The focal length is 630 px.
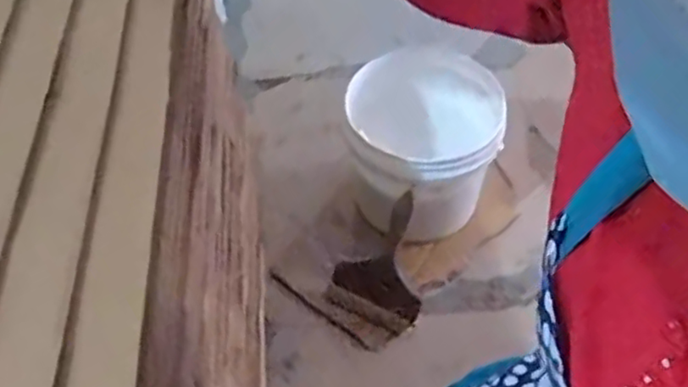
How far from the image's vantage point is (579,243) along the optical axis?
0.30 meters

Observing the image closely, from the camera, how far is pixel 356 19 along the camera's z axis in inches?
48.35

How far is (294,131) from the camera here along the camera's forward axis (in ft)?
3.65

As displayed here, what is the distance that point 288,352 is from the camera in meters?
0.86

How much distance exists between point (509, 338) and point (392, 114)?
0.34 meters

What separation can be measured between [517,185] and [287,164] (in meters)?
0.38

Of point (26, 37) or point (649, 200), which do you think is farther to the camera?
point (26, 37)

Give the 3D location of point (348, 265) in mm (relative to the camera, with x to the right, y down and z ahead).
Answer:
(7, 101, 889)

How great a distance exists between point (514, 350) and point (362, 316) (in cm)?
20.9

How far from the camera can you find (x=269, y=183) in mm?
1050

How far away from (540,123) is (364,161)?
12.94 inches

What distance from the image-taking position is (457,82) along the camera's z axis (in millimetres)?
856

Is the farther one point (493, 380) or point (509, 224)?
point (509, 224)

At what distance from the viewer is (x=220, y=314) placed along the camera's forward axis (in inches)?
21.97

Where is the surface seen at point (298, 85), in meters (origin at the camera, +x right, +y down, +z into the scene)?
(-0.085, -0.203, 1.188)

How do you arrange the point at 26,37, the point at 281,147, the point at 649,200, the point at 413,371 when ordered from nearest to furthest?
the point at 649,200, the point at 26,37, the point at 413,371, the point at 281,147

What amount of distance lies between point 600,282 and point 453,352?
0.59 metres

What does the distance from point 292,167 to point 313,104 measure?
13.8 cm

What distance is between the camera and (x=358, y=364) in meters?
0.86

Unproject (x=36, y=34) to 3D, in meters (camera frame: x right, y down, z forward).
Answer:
(-0.215, -0.111, 0.442)

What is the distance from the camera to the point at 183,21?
509mm

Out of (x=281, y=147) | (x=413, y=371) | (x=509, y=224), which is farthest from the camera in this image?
(x=281, y=147)

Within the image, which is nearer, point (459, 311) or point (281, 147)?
point (459, 311)
